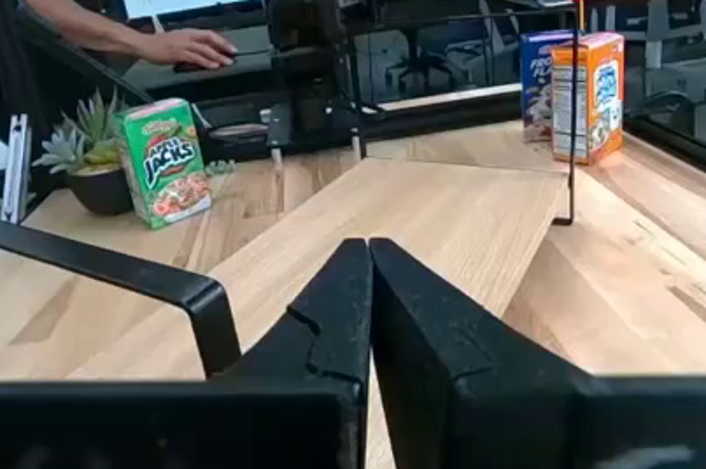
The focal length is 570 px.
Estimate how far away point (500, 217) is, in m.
0.42
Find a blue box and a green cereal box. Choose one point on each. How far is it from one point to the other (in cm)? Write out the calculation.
Blue box: pixel (536, 42), depth ≈ 64.0 cm
Green cereal box: pixel (162, 160), depth ≈ 59.3 cm
Difference across the image ≈ 43.1 cm
Depth difference = 64.0 - 59.3 = 4.7 cm
Total distance = √(difference across the image² + depth difference²) = √(43.1² + 4.7²) = 43.4 cm
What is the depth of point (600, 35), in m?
0.60
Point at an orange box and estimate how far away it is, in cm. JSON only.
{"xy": [601, 46], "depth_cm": 56.2}
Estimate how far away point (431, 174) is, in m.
0.52
